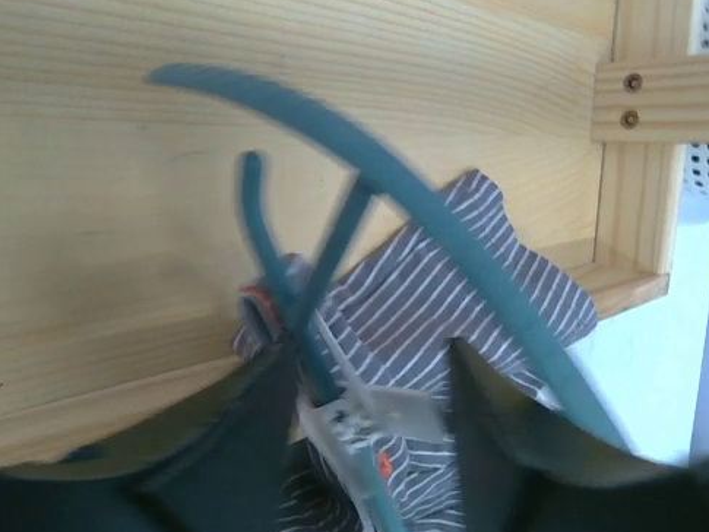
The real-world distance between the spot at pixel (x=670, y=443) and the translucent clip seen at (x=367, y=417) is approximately 53.6 cm.
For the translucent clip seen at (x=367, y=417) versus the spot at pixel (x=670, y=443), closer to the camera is the translucent clip seen at (x=367, y=417).
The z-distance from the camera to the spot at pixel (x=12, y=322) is 17.2 cm.
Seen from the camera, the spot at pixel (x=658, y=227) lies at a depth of 33.9 cm.
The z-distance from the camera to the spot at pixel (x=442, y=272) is 25.4 cm.
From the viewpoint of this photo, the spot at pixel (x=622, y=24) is 34.0 cm away.
